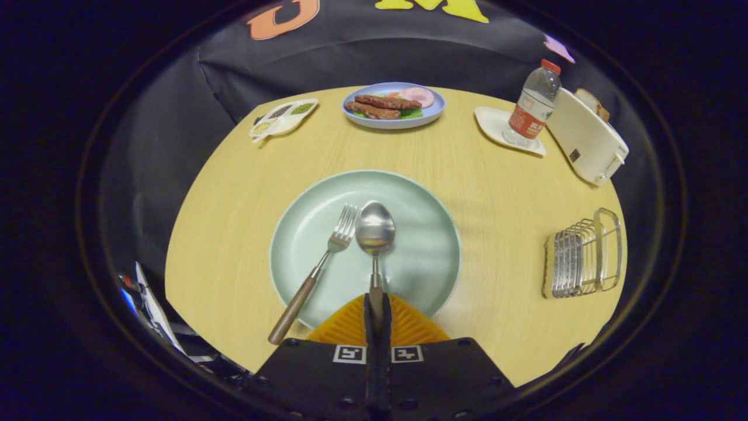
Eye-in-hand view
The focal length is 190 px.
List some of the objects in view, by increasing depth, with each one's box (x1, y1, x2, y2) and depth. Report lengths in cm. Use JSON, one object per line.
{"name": "light green plate", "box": [269, 170, 462, 329], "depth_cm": 18.7}
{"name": "fork with brown handle", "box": [268, 204, 359, 345], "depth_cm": 21.4}
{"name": "blue oval plate", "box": [341, 82, 445, 129], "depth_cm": 30.8}
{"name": "pink ham slice", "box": [399, 87, 434, 108], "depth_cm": 32.9}
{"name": "white divided tray", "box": [249, 98, 318, 143], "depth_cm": 33.7}

